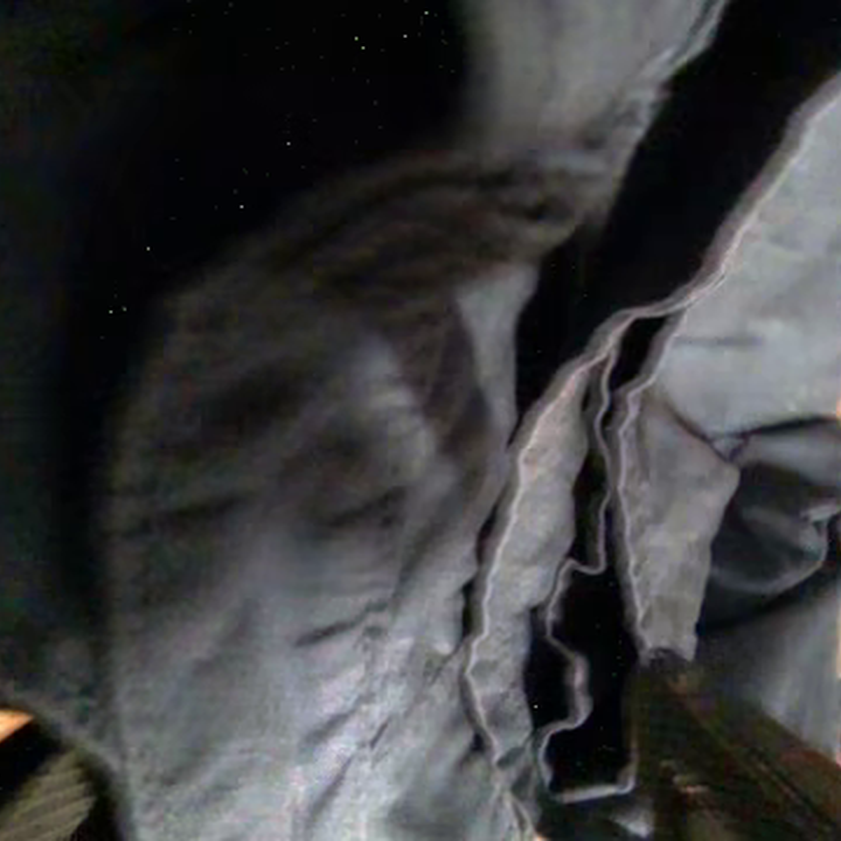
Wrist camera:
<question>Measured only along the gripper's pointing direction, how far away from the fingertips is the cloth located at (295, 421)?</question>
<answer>1.8 centimetres</answer>
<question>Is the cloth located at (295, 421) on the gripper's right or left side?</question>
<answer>left</answer>
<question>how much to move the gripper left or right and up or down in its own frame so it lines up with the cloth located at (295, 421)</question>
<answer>left 1.2 centimetres / up 2.9 centimetres</answer>
